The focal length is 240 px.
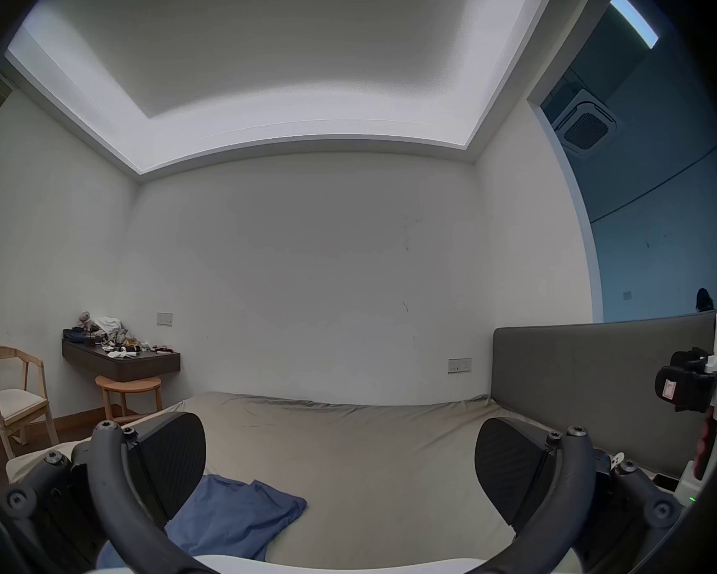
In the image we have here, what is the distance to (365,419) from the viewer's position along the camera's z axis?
1162mm

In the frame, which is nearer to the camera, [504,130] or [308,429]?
[308,429]

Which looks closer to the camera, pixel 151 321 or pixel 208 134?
pixel 151 321

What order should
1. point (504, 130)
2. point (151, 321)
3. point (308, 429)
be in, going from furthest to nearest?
point (151, 321) → point (504, 130) → point (308, 429)

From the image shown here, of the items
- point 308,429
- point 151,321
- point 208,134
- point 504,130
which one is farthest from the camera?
point 208,134

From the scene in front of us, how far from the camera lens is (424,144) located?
1.59 m

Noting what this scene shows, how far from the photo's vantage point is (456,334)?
1502 mm

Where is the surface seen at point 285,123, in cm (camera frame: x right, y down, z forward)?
(-60.2, -141.8, 167.9)

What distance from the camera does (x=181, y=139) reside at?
157.1 cm

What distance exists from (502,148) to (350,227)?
125.9cm

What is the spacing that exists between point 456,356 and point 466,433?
0.61 metres

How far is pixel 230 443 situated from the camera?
2.421ft

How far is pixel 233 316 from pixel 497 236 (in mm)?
1939

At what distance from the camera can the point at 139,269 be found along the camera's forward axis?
1484 mm

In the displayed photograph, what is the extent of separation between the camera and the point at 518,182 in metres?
1.21

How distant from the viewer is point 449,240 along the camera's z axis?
161.0 centimetres

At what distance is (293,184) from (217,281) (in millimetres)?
899

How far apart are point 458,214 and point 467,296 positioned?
61.2 cm

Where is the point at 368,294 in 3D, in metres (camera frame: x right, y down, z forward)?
(0.065, 0.047, 1.524)

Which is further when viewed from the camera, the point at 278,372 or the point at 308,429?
the point at 278,372

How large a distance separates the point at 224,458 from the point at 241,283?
3.749 ft

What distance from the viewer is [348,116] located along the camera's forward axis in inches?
66.33

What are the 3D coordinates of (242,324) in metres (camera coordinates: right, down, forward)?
(-0.778, 0.247, 1.455)
